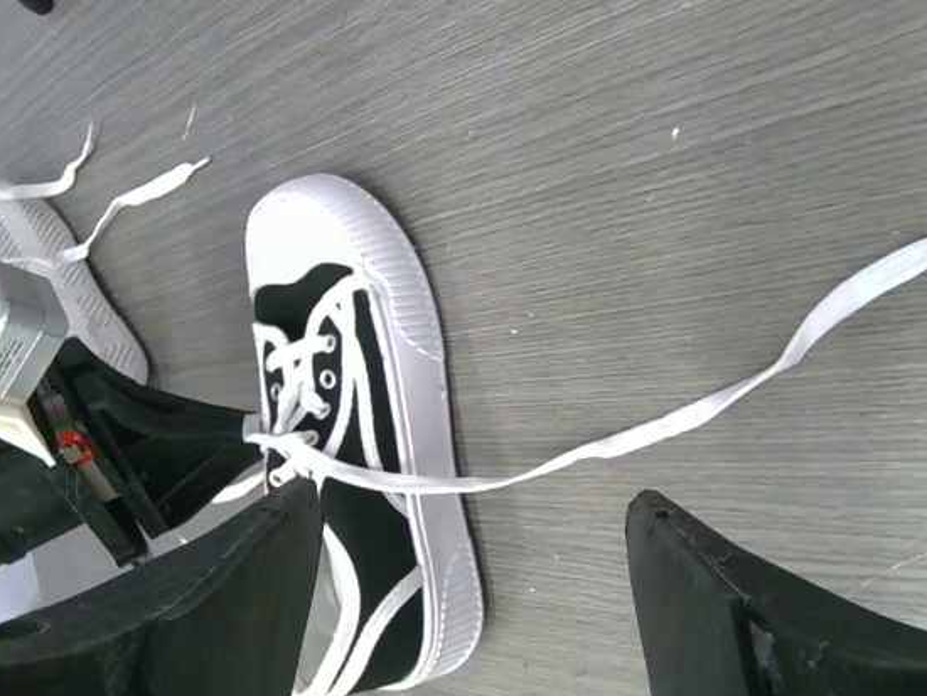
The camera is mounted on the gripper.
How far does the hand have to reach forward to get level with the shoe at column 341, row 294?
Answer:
The axial distance from the jaws to the shoe at column 341, row 294 is 6.3 in.
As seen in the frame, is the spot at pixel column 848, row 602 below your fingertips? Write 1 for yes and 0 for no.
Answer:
1.
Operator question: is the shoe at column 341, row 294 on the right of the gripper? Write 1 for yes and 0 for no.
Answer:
0
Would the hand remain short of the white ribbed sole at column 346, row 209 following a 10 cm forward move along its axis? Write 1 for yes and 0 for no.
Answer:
1
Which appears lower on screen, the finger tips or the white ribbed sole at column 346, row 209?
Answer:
In the picture, the finger tips appear lower than the white ribbed sole at column 346, row 209.
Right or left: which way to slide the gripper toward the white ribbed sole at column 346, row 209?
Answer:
To grasp the white ribbed sole at column 346, row 209, the jaws have to slide left.
